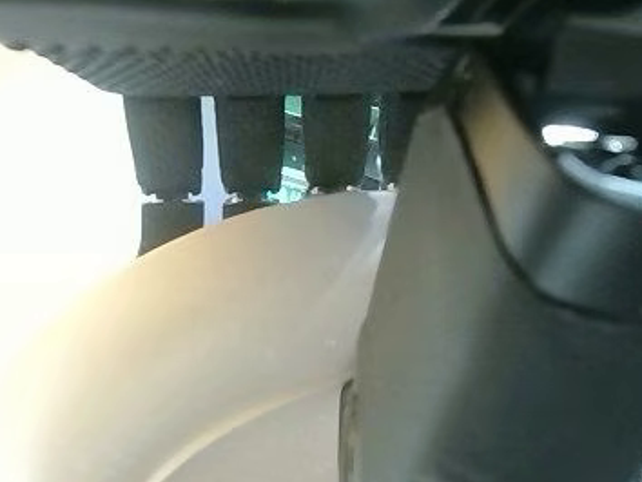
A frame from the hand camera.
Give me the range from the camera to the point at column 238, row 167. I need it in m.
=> 0.136 meters
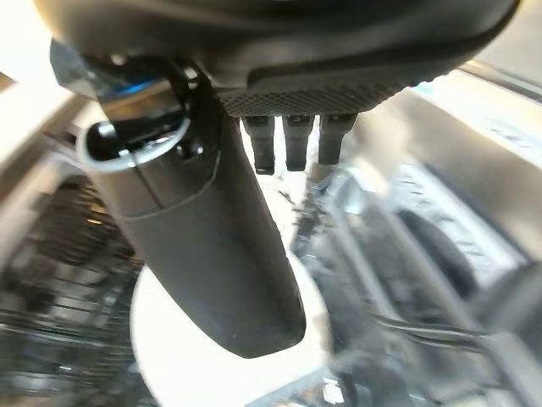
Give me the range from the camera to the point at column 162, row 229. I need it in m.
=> 0.061 meters
